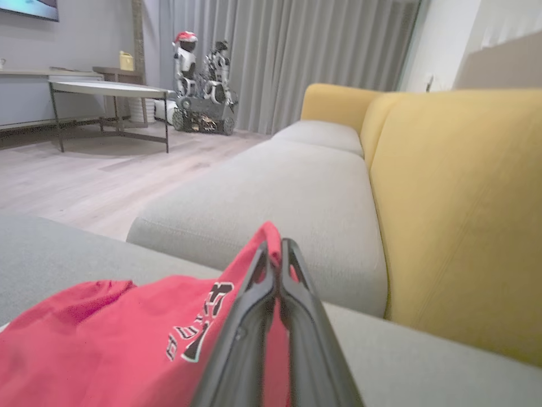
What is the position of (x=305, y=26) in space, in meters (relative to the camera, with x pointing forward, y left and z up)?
(3.274, -0.395, 1.995)

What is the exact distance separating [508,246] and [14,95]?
8.824 ft

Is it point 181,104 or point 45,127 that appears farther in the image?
point 181,104

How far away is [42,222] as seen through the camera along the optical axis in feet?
1.561

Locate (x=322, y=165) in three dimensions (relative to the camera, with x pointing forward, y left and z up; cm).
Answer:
(105.7, -19.2, 14.0)

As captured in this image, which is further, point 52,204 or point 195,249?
point 52,204

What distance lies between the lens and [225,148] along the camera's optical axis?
2692mm

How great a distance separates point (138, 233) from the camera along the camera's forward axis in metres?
0.590

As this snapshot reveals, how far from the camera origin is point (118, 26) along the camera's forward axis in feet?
9.596

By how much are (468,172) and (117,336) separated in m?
0.469

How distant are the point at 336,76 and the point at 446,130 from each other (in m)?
3.173

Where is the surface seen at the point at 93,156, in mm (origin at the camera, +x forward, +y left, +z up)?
(2007, 1258, 333)

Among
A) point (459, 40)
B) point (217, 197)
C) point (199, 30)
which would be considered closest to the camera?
point (217, 197)

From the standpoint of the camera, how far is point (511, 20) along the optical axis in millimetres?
1264

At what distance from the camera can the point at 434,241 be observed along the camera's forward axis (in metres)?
0.436

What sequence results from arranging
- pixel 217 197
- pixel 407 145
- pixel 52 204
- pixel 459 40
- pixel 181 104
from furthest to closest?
pixel 181 104 → pixel 459 40 → pixel 52 204 → pixel 407 145 → pixel 217 197

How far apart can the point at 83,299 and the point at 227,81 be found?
3.403 meters

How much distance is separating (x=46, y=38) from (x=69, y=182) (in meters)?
1.610

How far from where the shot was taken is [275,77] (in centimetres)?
353.0

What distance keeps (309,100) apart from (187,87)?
1605mm

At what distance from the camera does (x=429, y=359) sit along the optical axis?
0.300 meters

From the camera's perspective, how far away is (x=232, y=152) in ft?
8.513

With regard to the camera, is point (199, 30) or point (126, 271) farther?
point (199, 30)
